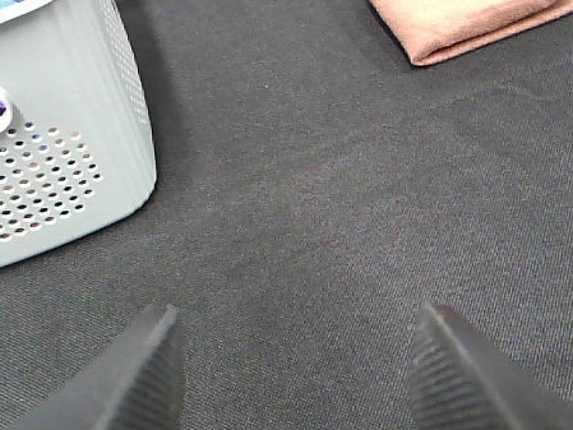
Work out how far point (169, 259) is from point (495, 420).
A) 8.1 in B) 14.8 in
B

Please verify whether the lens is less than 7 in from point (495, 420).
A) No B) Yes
B

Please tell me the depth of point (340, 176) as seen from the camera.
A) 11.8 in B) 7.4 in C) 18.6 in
C

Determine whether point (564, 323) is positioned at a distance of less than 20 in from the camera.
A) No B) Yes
B

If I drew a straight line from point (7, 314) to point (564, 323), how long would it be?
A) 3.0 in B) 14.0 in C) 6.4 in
B

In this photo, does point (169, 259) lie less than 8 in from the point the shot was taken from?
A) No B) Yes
A

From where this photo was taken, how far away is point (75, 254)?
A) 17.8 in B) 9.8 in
A

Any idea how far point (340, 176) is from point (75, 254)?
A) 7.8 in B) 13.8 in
A

